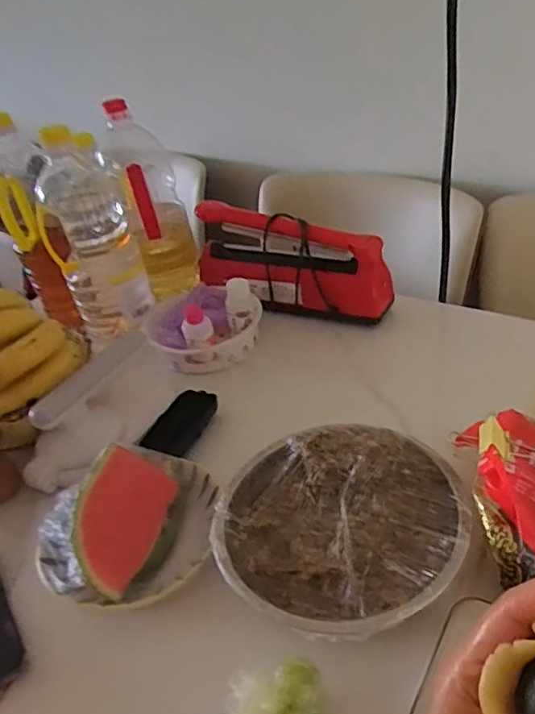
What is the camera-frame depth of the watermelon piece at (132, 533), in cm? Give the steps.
Edge pixels: (160, 462), (98, 597)
Real size parallel to the image plane ≈ 14.4 cm
Apparent size = √((160 − 98)² + (597 − 462)²) = 149 px
Focal length ≈ 580 px
Depth = focal length × real size / apparent size = 580 × 14.4 / 149 = 56.1 cm
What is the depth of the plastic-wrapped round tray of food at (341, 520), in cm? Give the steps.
Edge pixels: (210, 531), (471, 531)
Real size parallel to the image plane ≈ 23.0 cm
Apparent size = 471 − 210 = 261 px
Depth = focal length × real size / apparent size = 580 × 23.0 / 261 = 51.1 cm
